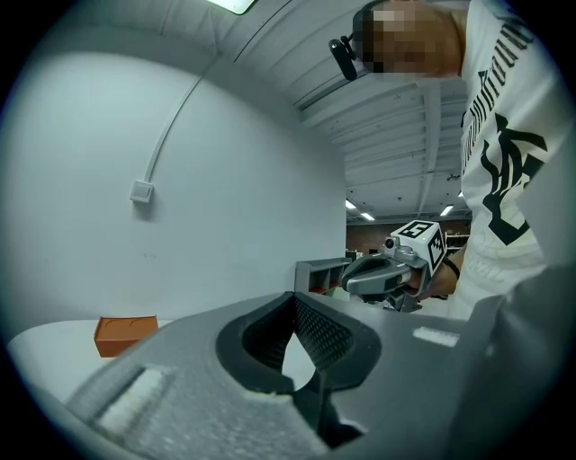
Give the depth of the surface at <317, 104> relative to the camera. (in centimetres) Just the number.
114.6
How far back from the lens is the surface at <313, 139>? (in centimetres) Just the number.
141.8
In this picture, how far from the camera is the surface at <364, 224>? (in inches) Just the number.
236.6
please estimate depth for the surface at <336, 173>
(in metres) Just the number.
1.752
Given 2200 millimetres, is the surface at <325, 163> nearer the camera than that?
yes
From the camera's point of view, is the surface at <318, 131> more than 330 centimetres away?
no
